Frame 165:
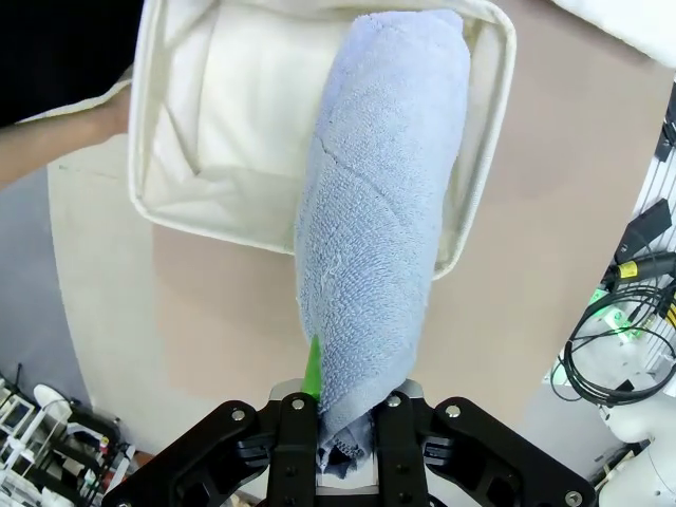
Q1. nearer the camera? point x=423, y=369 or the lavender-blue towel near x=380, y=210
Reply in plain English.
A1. When point x=423, y=369 and the lavender-blue towel near x=380, y=210 are compared by distance to the camera, the closer is the lavender-blue towel near x=380, y=210.

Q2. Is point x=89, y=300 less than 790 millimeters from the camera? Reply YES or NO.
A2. NO.

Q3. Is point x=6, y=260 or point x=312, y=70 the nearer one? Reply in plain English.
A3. Of point x=312, y=70 and point x=6, y=260, the one nearer the lens is point x=312, y=70.

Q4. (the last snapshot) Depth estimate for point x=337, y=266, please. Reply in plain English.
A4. The depth of point x=337, y=266 is 135 millimeters.

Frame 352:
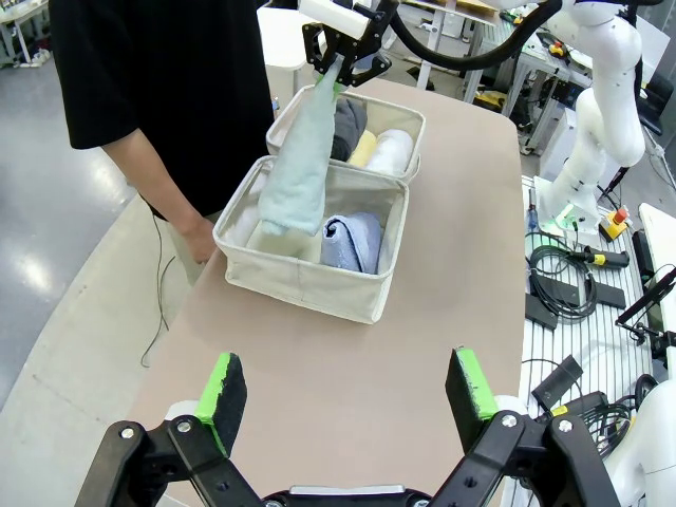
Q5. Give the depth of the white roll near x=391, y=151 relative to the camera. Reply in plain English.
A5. From the viewpoint of this photo, the white roll near x=391, y=151 is 746 millimeters away.

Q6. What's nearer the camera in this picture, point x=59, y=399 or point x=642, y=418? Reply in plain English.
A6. For point x=59, y=399 versus point x=642, y=418, closer to the camera is point x=642, y=418.

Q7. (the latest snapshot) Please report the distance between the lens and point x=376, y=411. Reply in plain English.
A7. Seen from the camera, point x=376, y=411 lies at a depth of 552 millimeters.

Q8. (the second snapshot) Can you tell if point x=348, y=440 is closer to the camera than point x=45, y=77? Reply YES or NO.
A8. YES.

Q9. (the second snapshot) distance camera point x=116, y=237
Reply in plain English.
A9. The distance from the camera to point x=116, y=237 is 1741 millimeters.

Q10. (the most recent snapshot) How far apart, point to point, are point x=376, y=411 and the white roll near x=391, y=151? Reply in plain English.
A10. The vector from point x=376, y=411 to the white roll near x=391, y=151 has a length of 491 millimeters.

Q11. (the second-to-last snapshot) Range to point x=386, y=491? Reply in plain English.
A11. Point x=386, y=491 appears at a camera distance of 78 millimeters.

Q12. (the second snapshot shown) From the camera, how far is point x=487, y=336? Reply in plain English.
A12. The range from the camera to point x=487, y=336 is 638 millimeters.

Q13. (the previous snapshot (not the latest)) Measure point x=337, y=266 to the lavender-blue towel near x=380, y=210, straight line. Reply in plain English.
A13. The actual distance between point x=337, y=266 and the lavender-blue towel near x=380, y=210 is close to 26 millimeters.

